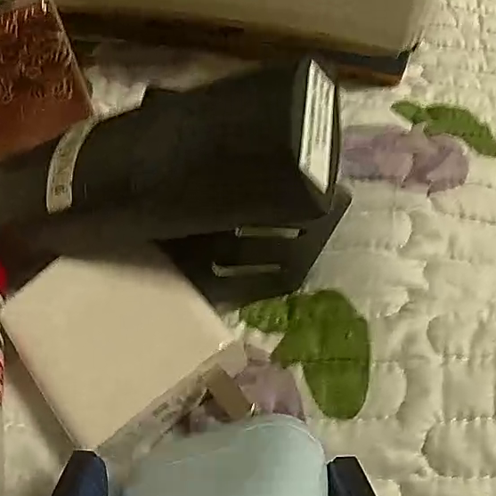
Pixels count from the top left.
Locate a black box and estimate the distance from the camera (millimetres).
=> (207, 154), 113 mm
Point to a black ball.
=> I can't find the black ball in this picture.
